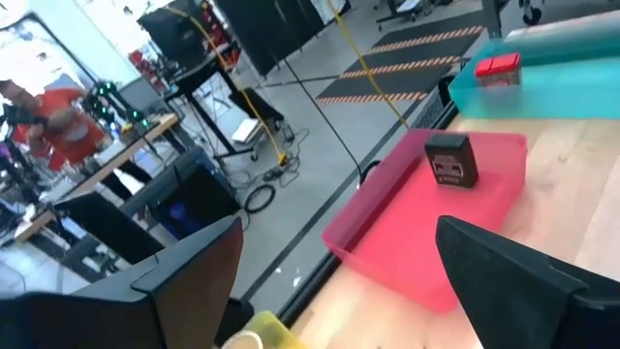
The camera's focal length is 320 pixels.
Estimate the camera's range to the black box at [449, 145].
A) 14 centimetres
B) 43 centimetres
C) 30 centimetres
D) 21 centimetres
B
What's the grasp width for the black box at [449, 145]?
A) 4 centimetres
B) 6 centimetres
C) 14 centimetres
D) 9 centimetres
B
Distance between the pink tray at [380, 233] and the black box at [449, 145] please
A) 50 centimetres
B) 24 centimetres
C) 35 centimetres
D) 16 centimetres
D
Estimate how far from the lens the pink tray is.
A) 48 centimetres
B) 31 centimetres
A
